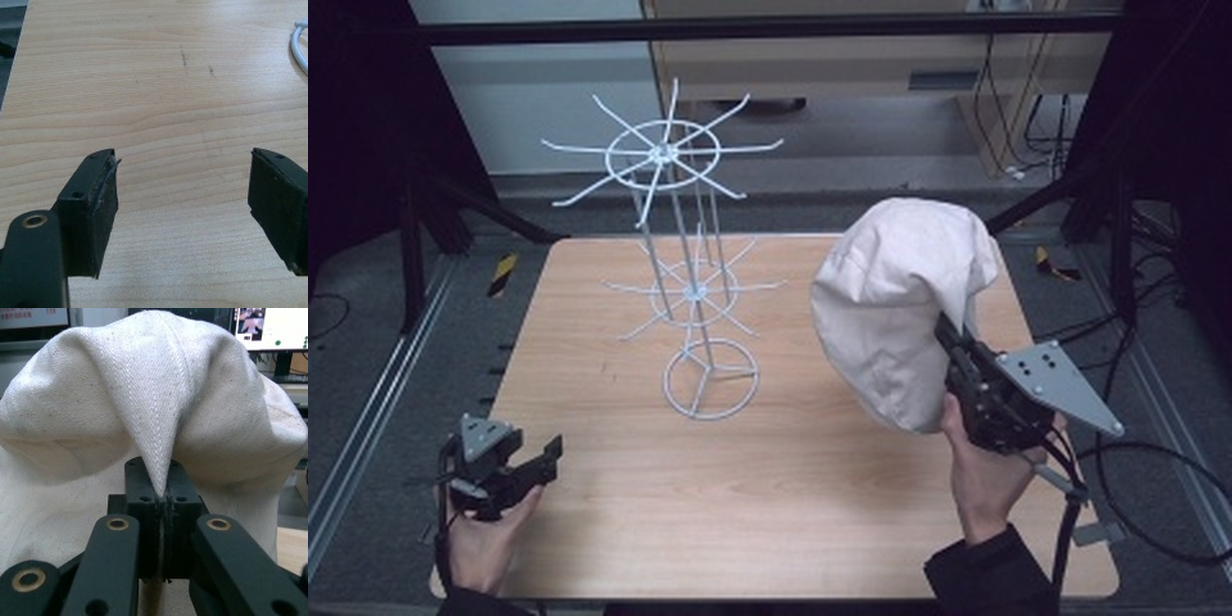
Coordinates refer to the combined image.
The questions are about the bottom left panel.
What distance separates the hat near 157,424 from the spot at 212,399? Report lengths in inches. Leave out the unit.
1.2

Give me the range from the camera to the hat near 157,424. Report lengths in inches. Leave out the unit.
3.7

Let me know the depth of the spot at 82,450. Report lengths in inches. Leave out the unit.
5.0

